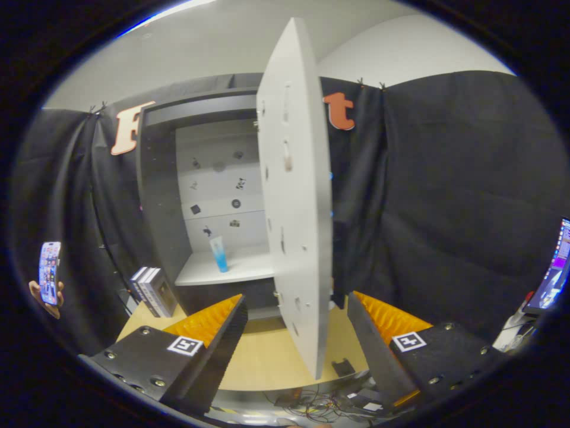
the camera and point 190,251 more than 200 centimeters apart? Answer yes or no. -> No.
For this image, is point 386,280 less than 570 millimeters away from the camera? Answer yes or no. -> No.
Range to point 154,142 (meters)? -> Approximately 0.473 meters.
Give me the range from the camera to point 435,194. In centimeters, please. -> About 72.3 centimeters.
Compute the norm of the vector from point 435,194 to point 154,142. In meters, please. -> Approximately 1.166 meters.
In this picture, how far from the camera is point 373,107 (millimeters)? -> About 961 millimeters.
